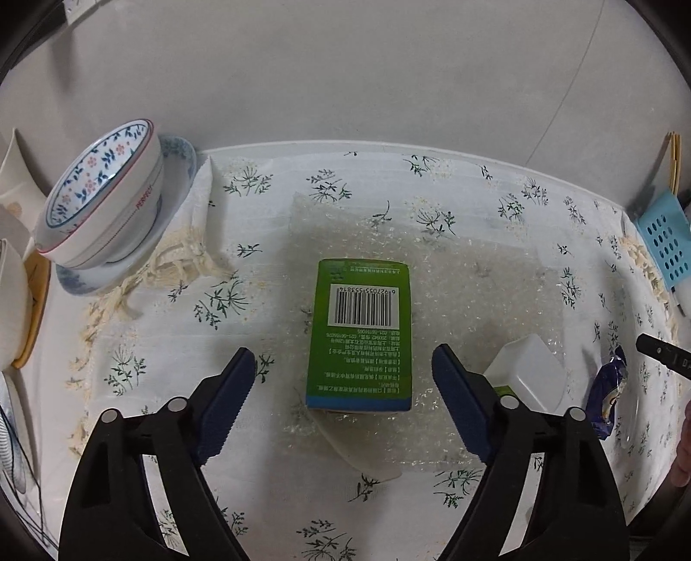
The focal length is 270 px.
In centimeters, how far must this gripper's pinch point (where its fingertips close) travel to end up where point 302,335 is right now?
5.0

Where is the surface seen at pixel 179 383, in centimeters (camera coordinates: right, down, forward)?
(-11.6, 7.1, 15.3)

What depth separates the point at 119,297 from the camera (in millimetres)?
147

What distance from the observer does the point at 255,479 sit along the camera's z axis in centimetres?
13.1

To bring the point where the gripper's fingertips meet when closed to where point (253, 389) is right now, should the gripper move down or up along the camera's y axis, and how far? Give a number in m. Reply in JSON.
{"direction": "down", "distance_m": 0.034}

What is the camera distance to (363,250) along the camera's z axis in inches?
7.87

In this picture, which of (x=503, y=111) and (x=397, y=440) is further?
(x=503, y=111)

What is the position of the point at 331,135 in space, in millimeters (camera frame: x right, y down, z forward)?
(-13, -154, 246)

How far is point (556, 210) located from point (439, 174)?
166 mm

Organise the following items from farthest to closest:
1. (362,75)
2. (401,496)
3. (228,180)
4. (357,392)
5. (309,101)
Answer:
(228,180), (309,101), (362,75), (401,496), (357,392)

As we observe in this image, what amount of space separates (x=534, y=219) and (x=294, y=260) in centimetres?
25.0

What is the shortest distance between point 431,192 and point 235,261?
0.598 ft

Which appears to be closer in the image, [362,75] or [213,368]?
[213,368]

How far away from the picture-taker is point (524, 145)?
9.08 inches

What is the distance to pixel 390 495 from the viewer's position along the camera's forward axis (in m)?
0.130

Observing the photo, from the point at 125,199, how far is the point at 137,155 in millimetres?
33

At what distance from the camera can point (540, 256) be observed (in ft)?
0.683

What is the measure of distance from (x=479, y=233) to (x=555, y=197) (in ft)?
0.553

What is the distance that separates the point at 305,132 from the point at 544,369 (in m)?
0.289

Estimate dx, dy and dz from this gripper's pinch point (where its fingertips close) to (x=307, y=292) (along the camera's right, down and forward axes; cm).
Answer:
(-2.5, -2.8, 5.4)

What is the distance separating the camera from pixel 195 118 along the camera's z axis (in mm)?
204

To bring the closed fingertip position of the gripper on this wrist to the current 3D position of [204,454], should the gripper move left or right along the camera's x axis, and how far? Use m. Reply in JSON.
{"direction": "left", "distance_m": 0.041}

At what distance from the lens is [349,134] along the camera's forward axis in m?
0.244

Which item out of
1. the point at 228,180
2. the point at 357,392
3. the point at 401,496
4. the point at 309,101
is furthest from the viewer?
the point at 228,180

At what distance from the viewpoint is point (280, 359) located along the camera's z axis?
16.5 cm

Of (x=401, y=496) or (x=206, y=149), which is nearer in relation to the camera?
(x=401, y=496)

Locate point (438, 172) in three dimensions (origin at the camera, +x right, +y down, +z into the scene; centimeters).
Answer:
(9.6, -11.2, 24.0)
